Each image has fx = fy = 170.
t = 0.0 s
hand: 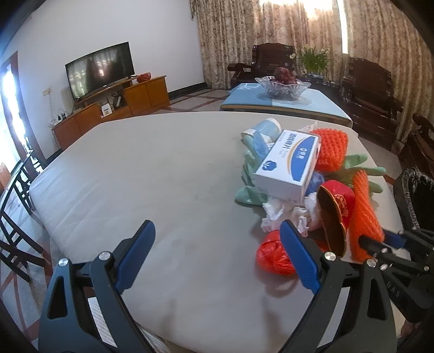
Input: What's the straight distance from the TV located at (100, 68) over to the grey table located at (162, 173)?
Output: Around 109.7 inches.
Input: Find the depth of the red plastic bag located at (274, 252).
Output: It's roughly 5.8 inches from the lens.
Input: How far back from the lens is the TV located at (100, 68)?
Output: Estimated at 66.2 inches.
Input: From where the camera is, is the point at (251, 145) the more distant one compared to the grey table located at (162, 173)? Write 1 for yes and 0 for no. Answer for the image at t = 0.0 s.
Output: 0
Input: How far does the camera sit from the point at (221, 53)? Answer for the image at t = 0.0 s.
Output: Estimated at 111.8 inches.
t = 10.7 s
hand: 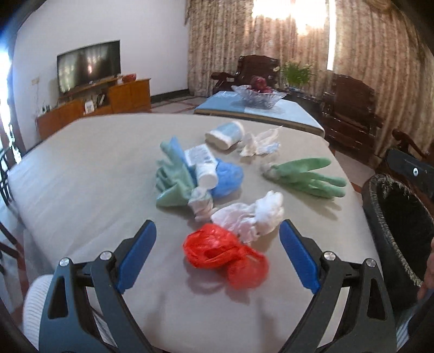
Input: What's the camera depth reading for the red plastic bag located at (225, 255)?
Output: I'd estimate 5.4 inches.
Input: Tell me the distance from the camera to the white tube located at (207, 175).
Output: About 8.4 inches.
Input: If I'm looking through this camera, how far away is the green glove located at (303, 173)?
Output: The green glove located at (303, 173) sits about 9.6 inches away.
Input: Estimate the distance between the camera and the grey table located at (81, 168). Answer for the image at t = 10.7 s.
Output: Around 11.9 inches.
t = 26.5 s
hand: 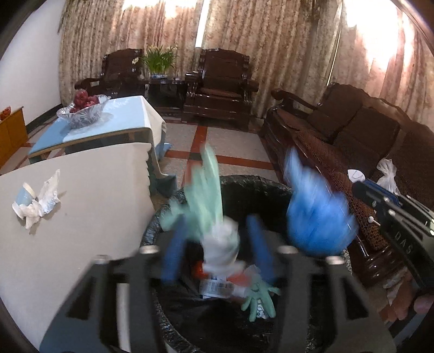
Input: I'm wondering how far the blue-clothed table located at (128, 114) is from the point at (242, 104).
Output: The distance is about 56.5 inches.
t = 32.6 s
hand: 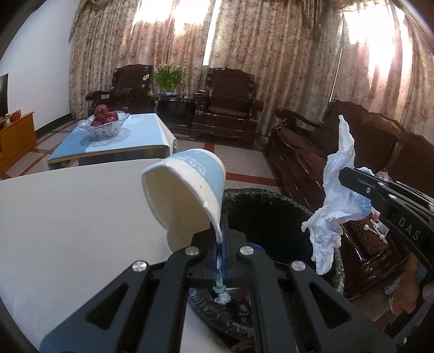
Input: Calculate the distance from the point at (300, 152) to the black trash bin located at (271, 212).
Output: Straight line: 37.7 inches.
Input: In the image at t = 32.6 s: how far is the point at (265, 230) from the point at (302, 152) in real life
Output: The distance is about 38.5 inches.
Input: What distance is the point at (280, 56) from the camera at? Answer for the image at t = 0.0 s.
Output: Maybe 79.0 inches.
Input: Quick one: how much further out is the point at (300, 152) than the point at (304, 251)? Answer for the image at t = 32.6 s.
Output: About 32.5 inches further away.
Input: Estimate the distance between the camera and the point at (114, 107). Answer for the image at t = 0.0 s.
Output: Looks like 88.9 inches.
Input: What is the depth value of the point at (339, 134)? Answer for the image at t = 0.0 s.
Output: It's about 8.4 inches away.
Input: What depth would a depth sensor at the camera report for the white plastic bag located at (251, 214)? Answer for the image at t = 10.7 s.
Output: 7.2 inches, roughly.
